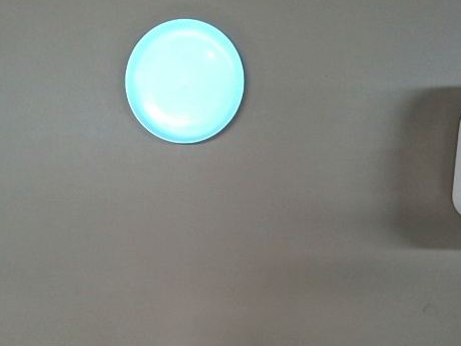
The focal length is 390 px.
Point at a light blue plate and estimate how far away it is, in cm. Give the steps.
Pixel: (184, 71)
Edges: (141, 38), (227, 123)
Apparent span = sqrt((227 - 141)^2 + (123 - 38)^2) = 121 px
Real span ≈ 18.5 cm
Depth = focal length * real span / apparent span = 390 * 18.5 / 121 = 59.6 cm
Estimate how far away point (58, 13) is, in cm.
61.3
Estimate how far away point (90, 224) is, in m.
0.67
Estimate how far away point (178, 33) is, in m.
0.60
